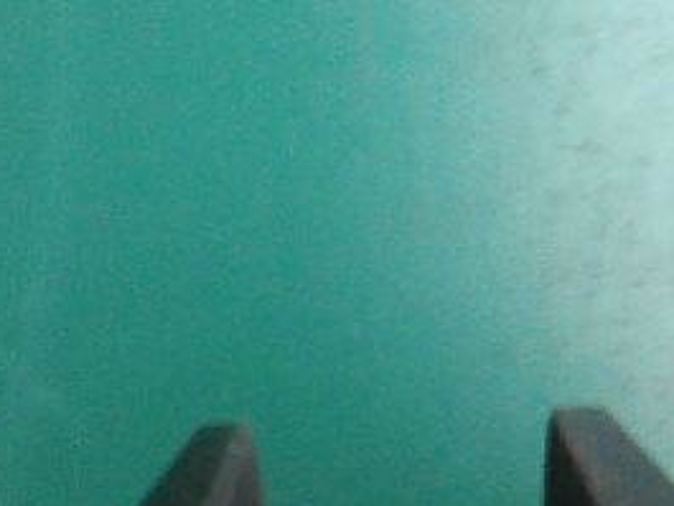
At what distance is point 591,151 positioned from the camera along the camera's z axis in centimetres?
25.0

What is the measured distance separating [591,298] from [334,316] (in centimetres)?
5.2

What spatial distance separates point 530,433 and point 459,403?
15 millimetres

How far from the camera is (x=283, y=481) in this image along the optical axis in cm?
25.4

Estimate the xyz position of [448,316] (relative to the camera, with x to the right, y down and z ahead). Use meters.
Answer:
(0.022, 0.013, 0.252)

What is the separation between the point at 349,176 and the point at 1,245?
76 mm

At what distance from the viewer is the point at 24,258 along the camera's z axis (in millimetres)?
270

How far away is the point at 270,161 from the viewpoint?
0.861 feet

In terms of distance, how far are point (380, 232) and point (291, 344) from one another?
2.9cm

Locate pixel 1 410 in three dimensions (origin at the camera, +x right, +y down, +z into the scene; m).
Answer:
(-0.069, 0.032, 0.266)

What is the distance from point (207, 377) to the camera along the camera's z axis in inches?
10.20

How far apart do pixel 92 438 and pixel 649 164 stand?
0.413 feet

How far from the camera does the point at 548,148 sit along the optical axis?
0.252m

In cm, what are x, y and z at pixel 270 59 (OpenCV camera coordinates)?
(-1.4, -4.1, 26.5)

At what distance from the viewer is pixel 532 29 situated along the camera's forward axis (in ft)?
0.838

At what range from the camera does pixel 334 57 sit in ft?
0.862

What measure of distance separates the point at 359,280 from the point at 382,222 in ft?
0.042

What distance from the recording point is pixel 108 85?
0.271 meters
